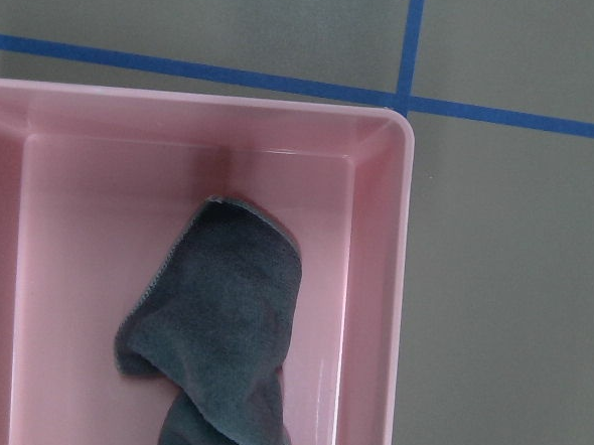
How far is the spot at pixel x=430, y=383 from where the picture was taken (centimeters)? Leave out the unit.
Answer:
33.3
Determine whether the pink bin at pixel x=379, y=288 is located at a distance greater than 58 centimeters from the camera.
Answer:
no
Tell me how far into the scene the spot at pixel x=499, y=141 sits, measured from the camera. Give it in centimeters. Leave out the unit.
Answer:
32.9
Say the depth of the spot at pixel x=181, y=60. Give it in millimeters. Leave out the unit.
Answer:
319
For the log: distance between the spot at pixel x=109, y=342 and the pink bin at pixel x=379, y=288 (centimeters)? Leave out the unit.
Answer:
19.2
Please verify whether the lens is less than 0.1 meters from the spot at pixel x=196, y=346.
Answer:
no
